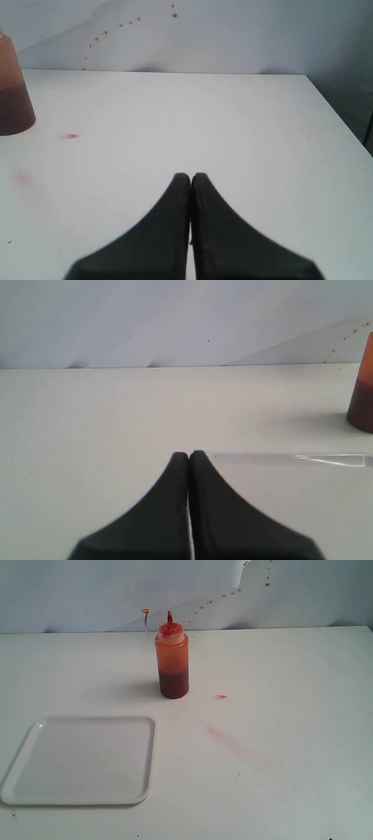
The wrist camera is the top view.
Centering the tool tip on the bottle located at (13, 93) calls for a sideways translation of 25 cm to the left.
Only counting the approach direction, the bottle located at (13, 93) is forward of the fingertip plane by 32 cm.
